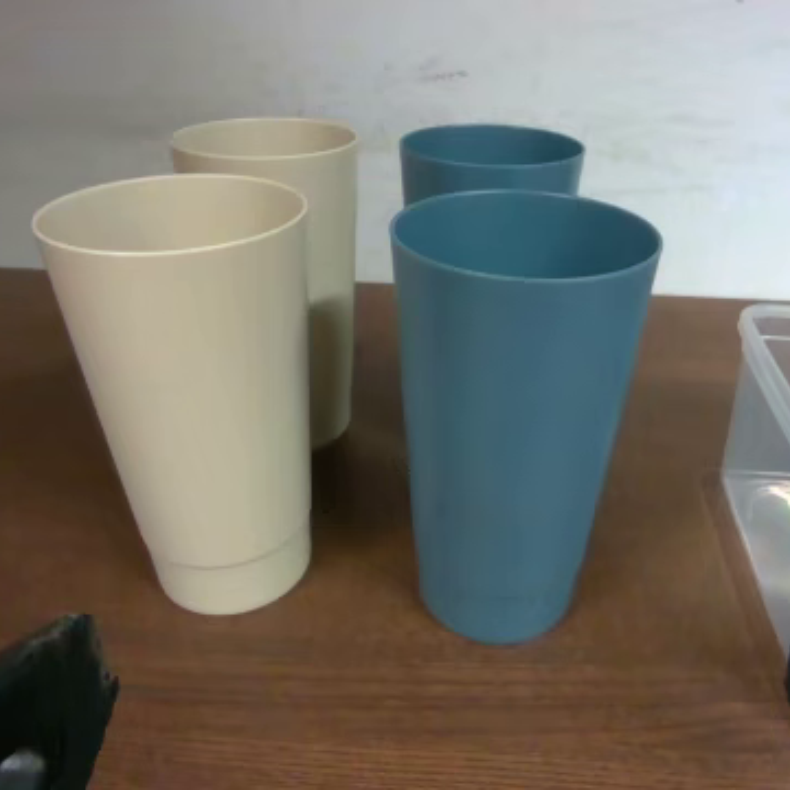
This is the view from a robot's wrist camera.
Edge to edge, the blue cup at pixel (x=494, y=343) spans 7.4 centimeters.
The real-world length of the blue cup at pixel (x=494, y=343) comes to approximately 18.1 centimeters.
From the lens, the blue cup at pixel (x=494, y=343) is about 21.3 centimeters away.
